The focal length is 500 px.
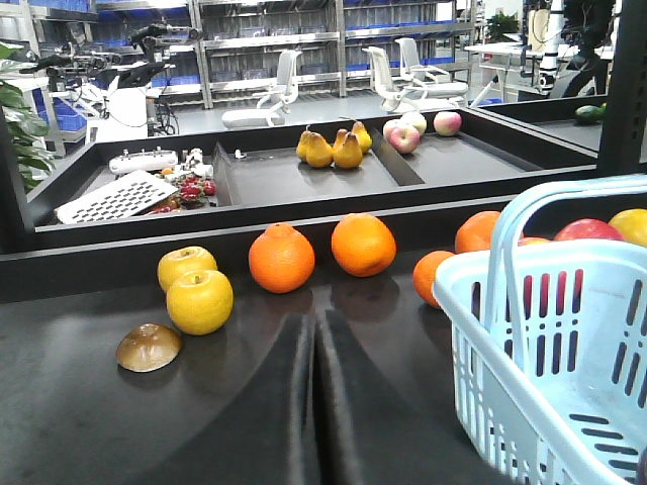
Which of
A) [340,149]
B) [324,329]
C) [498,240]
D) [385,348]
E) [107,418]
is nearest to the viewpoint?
[324,329]

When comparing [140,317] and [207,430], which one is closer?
[207,430]

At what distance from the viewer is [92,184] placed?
126.1 centimetres

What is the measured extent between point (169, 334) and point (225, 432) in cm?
55.8

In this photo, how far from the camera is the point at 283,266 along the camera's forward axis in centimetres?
68.0

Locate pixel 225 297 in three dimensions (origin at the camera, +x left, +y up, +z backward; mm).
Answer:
(108, -94, -619)

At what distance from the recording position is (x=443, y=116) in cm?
150.2

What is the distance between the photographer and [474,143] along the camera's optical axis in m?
1.43

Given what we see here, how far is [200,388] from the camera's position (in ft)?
1.74

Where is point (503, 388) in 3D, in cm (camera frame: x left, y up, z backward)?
(-11.7, -10.3, -31.2)

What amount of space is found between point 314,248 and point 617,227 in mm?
434

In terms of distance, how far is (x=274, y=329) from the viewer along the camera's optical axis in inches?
24.70

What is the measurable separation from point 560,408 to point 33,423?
50.4cm

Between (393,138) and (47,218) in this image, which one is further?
(393,138)

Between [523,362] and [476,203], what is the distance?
0.52m

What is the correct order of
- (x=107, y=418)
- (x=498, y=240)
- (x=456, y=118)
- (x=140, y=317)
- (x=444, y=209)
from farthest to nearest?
1. (x=456, y=118)
2. (x=444, y=209)
3. (x=140, y=317)
4. (x=107, y=418)
5. (x=498, y=240)

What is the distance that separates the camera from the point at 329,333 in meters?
0.11

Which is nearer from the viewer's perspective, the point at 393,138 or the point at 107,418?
the point at 107,418

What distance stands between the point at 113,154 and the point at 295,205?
0.79m

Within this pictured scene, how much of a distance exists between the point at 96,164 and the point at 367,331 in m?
1.05

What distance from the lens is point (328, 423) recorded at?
0.258ft

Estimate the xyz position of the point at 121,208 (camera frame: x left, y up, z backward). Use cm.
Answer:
(38.6, 2.5, -101.3)

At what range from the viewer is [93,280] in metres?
0.75
